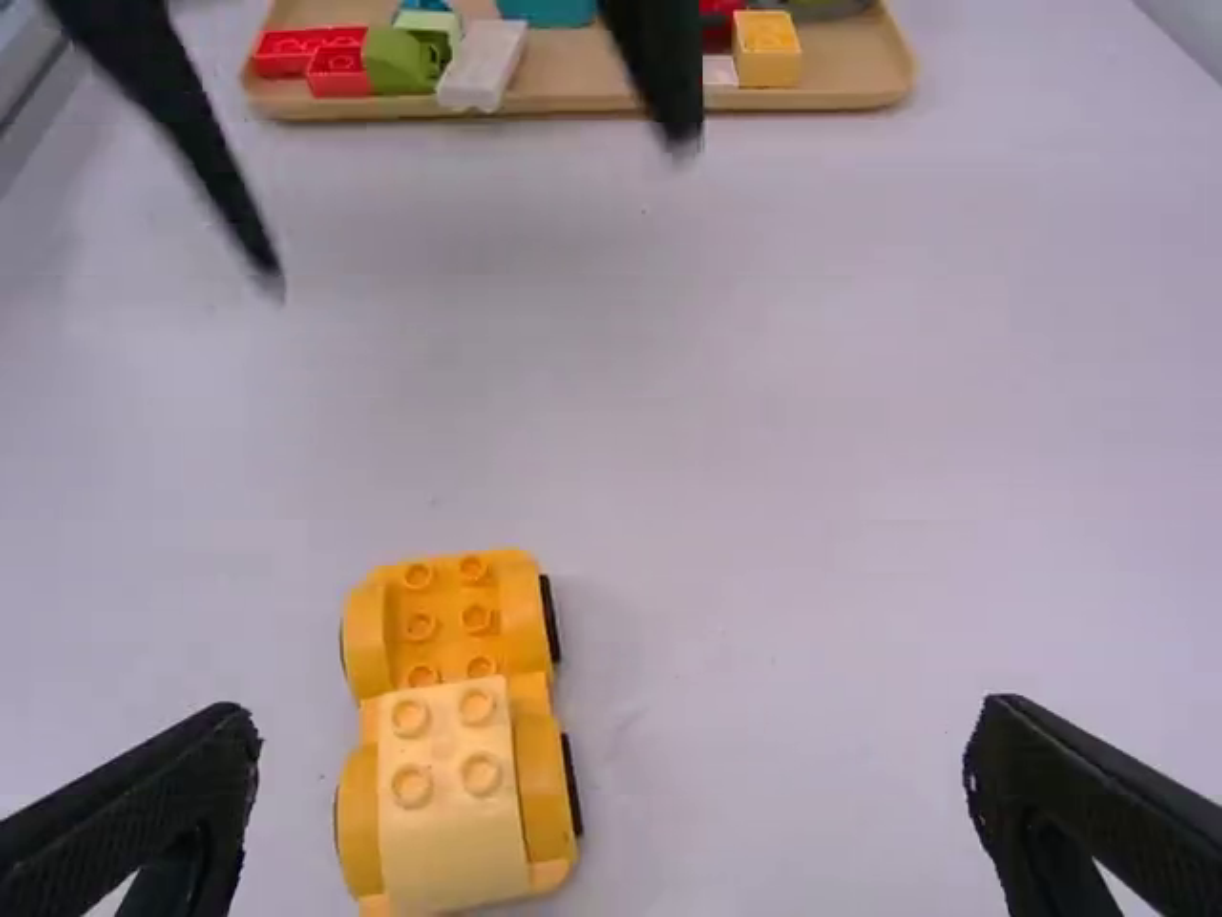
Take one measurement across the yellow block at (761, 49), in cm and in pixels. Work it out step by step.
Physical size ≈ 3.6 cm
Endpoints: (734, 49), (800, 49)
Size in the image = 800 - 734 = 66 px
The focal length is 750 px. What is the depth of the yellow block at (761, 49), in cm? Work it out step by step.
Depth = focal length × physical size / size in the image = 750 × 3.6 / 66 = 40.9 cm
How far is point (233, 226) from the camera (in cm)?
13.8
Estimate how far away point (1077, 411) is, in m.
0.288
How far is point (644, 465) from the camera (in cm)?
27.4
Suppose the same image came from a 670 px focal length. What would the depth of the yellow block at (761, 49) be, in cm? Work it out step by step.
Depth = focal length × physical size / size in the image = 670 × 3.6 / 66 = 36.5 cm
